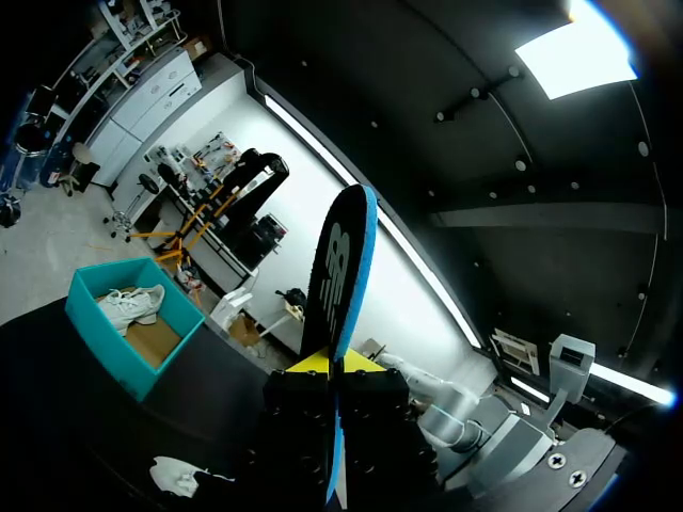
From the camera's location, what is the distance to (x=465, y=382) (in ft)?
13.05

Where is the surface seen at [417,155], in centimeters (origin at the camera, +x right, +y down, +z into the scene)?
(104.5, -142.5, 265.7)

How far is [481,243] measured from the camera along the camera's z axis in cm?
296.4

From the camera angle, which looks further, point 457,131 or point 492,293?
point 492,293

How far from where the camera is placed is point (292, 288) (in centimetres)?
316.1

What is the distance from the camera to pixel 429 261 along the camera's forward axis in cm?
323.7

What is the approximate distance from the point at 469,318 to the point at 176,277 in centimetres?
439.3

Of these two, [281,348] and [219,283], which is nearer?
[219,283]

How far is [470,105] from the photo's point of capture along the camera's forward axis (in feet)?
4.74

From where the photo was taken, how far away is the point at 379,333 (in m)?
3.55

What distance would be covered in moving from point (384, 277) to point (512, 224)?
7.019 feet

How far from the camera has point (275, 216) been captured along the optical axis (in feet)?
9.93

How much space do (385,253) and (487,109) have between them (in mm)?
2569

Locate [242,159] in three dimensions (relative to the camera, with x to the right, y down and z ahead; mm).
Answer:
(-1116, -1178, 2242)

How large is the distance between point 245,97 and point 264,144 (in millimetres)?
1055

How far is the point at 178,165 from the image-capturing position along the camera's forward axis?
8.030 feet

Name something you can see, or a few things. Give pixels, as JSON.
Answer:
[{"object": "insole", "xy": [338, 267]}]
